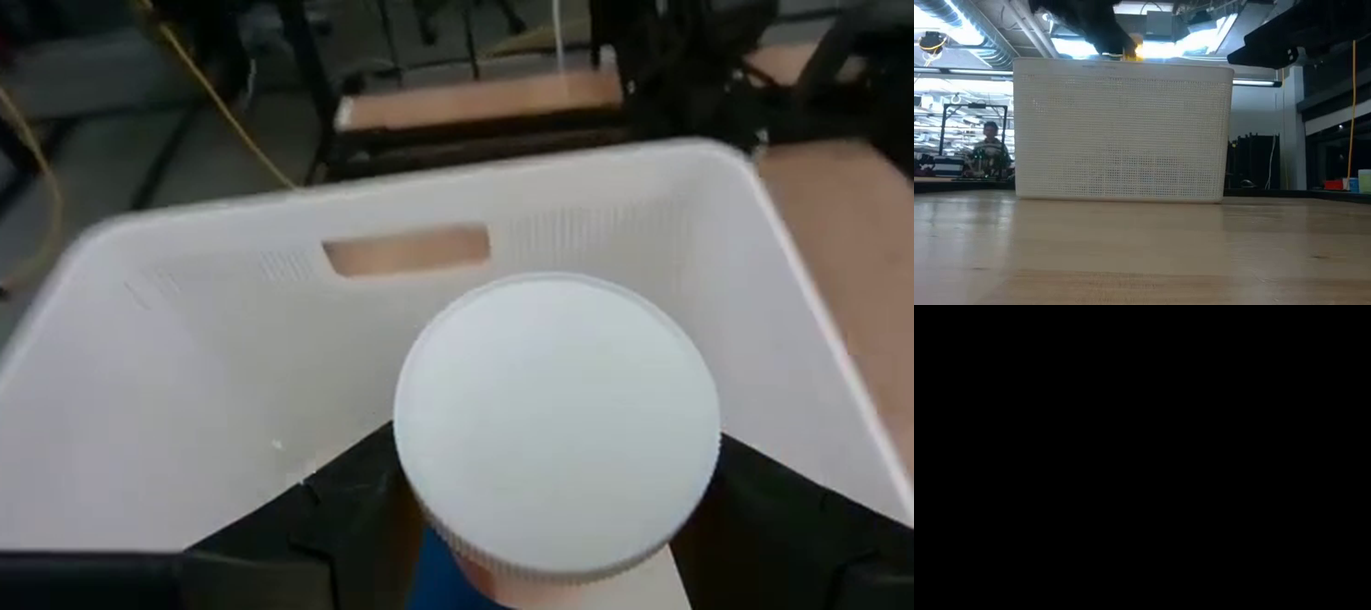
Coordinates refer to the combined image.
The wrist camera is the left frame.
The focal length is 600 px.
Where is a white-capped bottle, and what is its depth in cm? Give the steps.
Position in the image: (557, 429)
Edges: (494, 282), (623, 575)
Span in the image = sqrt((623 - 494)**2 + (575 - 282)**2) = 320 px
Physical span ~ 4.5 cm
Depth = focal length * physical span / span in the image = 600 * 4.5 / 320 = 8.4 cm
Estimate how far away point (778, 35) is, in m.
0.682
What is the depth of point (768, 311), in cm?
22.7
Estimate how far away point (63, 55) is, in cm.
296.5
